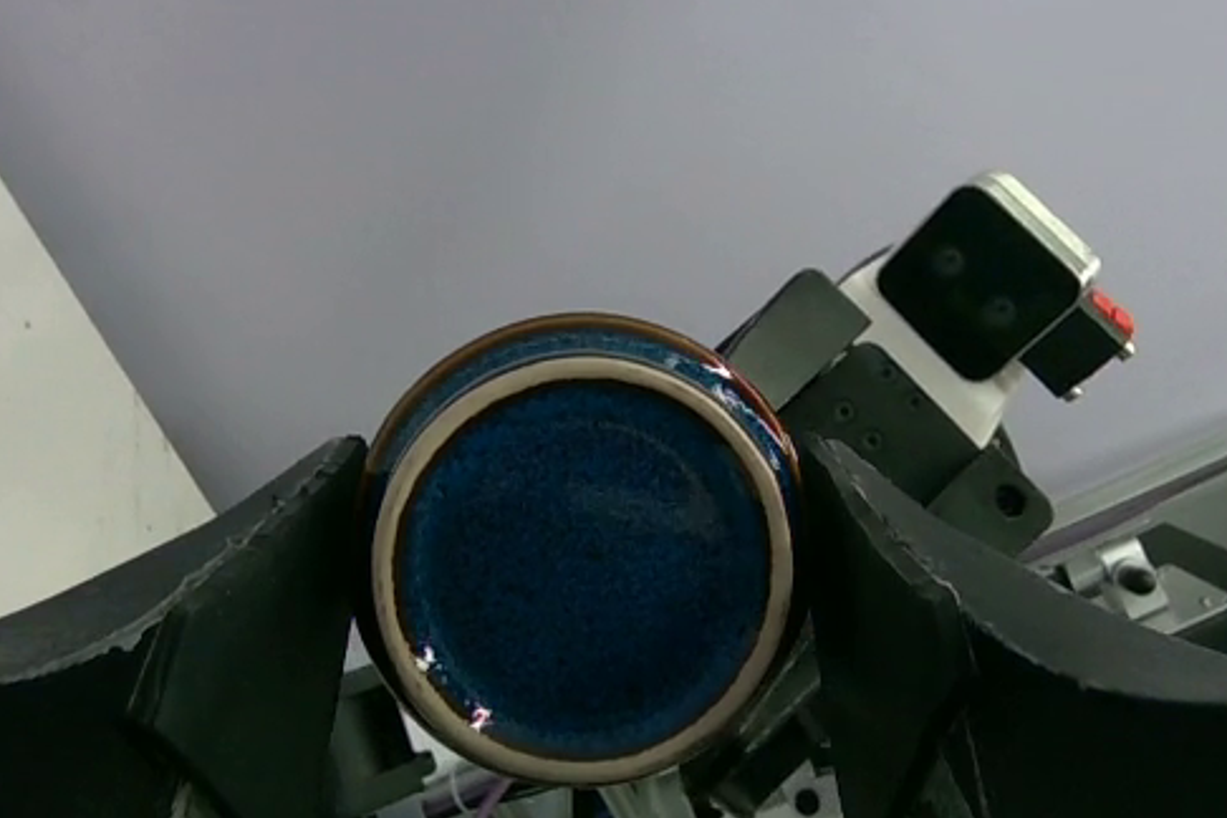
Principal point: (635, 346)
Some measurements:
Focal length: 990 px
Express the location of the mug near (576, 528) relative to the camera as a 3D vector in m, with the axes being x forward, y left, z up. (0.120, 0.007, -0.022)
